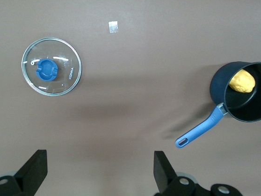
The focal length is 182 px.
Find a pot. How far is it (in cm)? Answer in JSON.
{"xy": [240, 94], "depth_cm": 56.1}
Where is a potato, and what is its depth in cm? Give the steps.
Location: (242, 82)
Edge pixels: (236, 91), (249, 74)
Apparent span = √((249 - 236)² + (91 - 74)²) = 21 px
Real span ≈ 6.0 cm
Distance = focal length × real span / apparent span = 182 × 6.0 / 21 = 52.0 cm
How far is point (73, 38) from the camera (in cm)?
51.9
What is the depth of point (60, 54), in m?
0.525
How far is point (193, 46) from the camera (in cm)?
53.5
